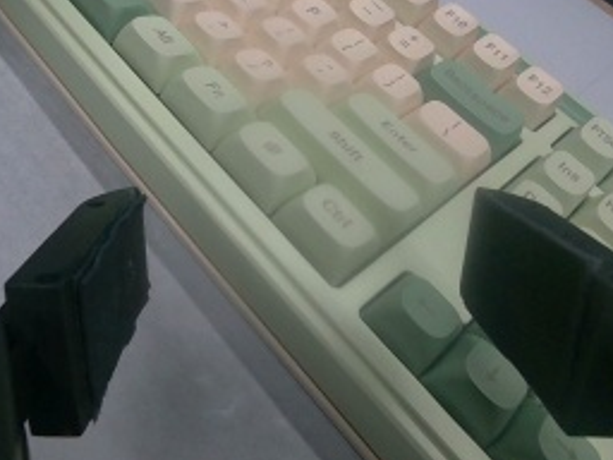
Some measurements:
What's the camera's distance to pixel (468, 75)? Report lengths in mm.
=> approximately 173 millimeters
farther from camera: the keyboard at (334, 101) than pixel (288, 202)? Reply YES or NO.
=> YES
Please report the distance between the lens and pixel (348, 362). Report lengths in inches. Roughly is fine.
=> approximately 4 inches
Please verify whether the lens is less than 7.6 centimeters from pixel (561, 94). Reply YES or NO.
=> NO
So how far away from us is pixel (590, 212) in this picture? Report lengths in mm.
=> approximately 157 millimeters
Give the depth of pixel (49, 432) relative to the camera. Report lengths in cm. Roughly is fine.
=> approximately 7 centimeters
